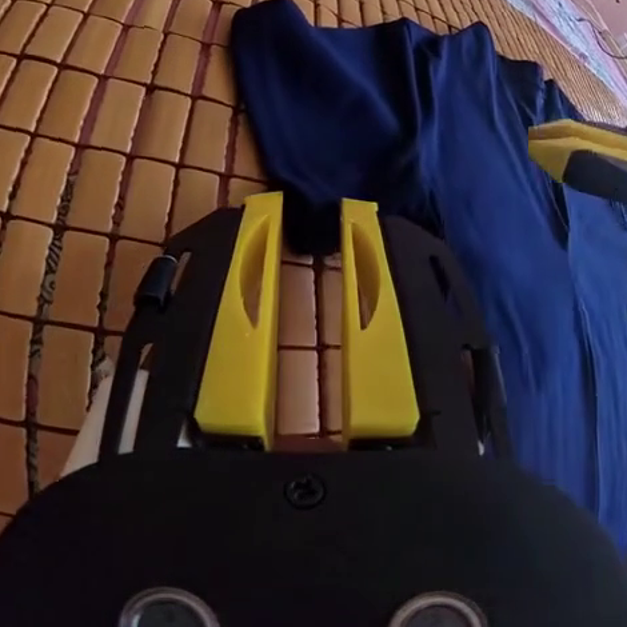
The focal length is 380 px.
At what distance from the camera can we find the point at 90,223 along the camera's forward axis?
0.14 metres

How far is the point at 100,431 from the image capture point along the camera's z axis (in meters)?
0.07

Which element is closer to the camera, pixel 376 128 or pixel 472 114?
pixel 376 128

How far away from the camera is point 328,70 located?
0.18 m

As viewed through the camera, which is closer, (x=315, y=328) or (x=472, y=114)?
(x=315, y=328)

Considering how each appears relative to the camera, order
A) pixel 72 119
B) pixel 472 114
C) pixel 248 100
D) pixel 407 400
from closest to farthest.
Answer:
pixel 407 400 < pixel 72 119 < pixel 248 100 < pixel 472 114

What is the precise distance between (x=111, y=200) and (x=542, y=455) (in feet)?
1.02

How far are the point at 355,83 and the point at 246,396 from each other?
192 mm

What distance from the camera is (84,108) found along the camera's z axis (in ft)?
0.45

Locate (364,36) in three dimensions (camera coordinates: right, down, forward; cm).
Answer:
(3.8, -19.5, 21.8)

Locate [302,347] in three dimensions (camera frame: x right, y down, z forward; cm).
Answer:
(-0.5, 1.6, 17.4)

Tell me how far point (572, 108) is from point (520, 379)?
0.39 m

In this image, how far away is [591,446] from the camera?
10.98 inches

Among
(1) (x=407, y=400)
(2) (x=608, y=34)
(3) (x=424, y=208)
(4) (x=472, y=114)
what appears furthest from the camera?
(2) (x=608, y=34)

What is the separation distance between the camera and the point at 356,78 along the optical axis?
0.19 metres

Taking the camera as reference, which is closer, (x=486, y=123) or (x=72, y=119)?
(x=72, y=119)

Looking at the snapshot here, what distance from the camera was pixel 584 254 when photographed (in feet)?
1.05

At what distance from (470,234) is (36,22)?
0.30 meters

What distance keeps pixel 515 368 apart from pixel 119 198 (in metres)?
0.26

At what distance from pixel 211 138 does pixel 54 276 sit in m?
0.10

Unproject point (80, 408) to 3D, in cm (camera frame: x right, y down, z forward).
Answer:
(-8.6, 4.1, 12.8)

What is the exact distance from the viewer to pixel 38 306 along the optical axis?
12.5cm

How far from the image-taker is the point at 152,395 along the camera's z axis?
0.234 ft
